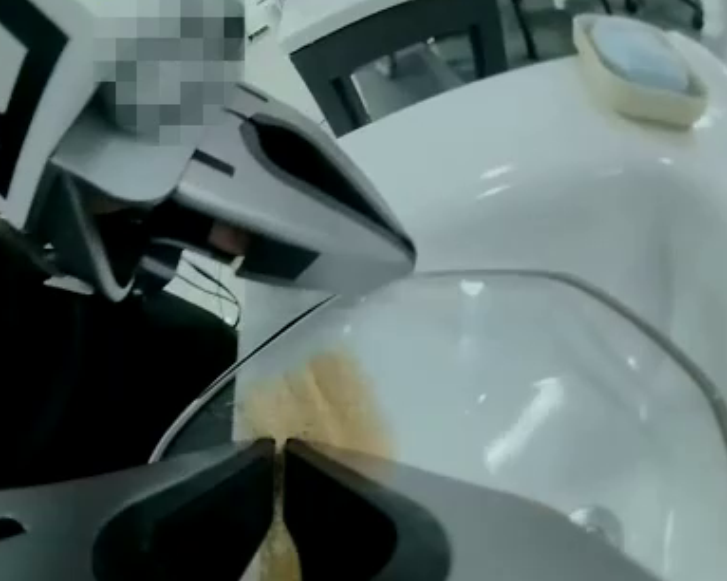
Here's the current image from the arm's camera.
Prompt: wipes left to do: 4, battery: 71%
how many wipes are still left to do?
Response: 4 wipes

Prompt: Camera distance of the point at 314,392, in millimeters? Use a full sentence.
Response: The picture puts the point at 314,392 at a depth of 100 mm.

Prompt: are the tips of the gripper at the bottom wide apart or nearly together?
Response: the tips are nearly together, with just a narrow gap between them.

Prompt: In three-dimensional space, how far apart are the spot at 507,344 and the point at 314,392, in millimeters? Reply in plain English.
Response: Straight-line distance, the spot at 507,344 to the point at 314,392: 135 mm.

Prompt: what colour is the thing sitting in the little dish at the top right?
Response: light blue

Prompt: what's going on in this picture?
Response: two grippers are at a shiny white basin with a brownish-yellow patch near the tips of the closer one, and a small dish sits at the top right.

